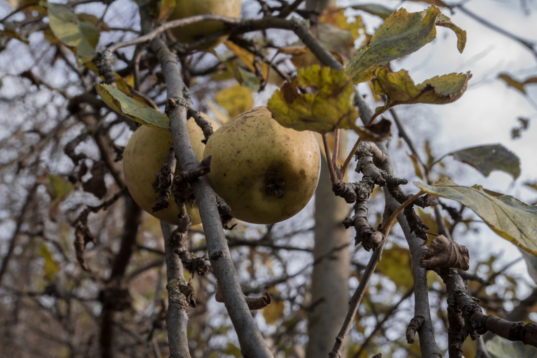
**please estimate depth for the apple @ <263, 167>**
Somewhere near 38.0 cm.

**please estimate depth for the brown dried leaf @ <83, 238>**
Somewhere near 51.5 cm.

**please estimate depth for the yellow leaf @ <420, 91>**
Somewhere near 30.4 cm.

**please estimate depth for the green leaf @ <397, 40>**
Somewhere near 34.8 cm.

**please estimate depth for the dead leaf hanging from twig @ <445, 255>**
Somewhere near 31.7 cm.

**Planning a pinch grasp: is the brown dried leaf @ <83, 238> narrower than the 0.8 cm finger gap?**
No.

